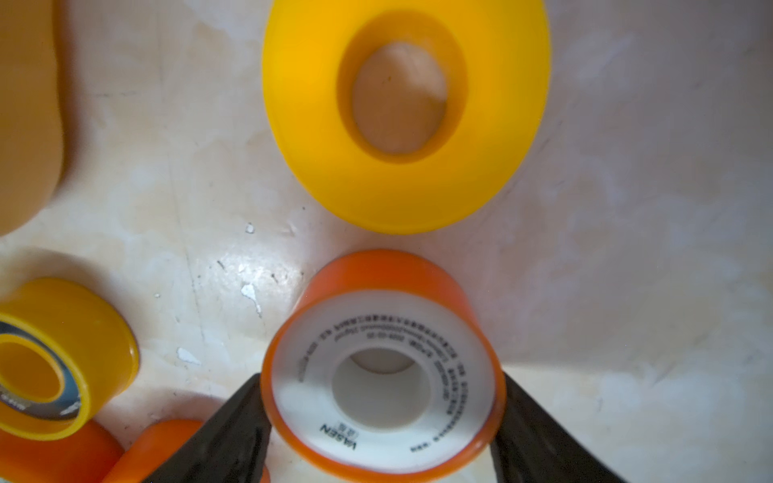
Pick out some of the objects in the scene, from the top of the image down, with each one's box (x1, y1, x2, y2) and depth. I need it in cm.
yellow ring: [263, 0, 550, 234]; 5.4 cm
yellow ring: [0, 278, 139, 441]; 9.9 cm
orange plastic object: [103, 420, 270, 483]; 11.6 cm

